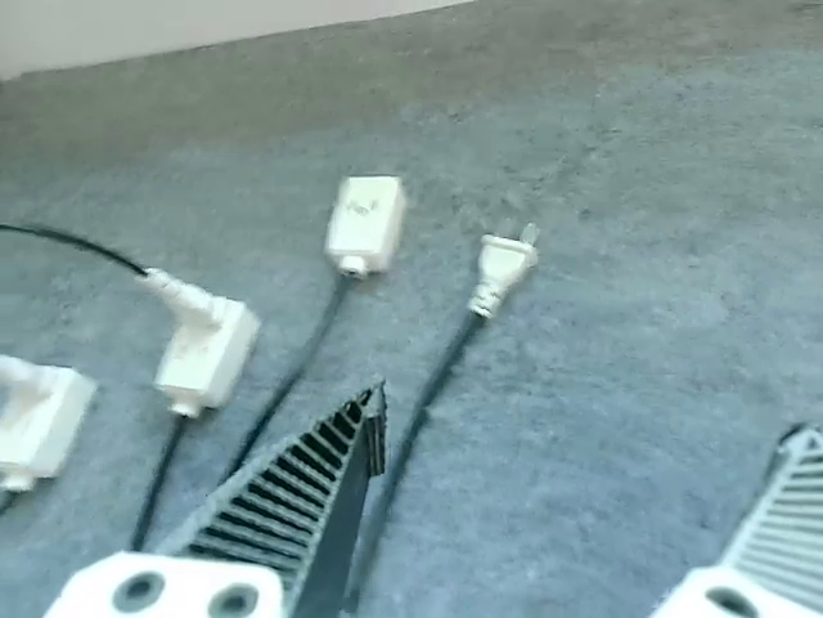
**Question:** For this image, determine the depth of the free socket. Measure in inches. Just the number.
**Answer:** 11.0

**Question:** Looking at the picture, what's the actual width of the free socket? Measure in inches. Just the number.
**Answer:** 1.4

**Question:** Estimate the distance from the camera to the loose plug. Measure in inches. Just the number.
**Answer:** 10.1

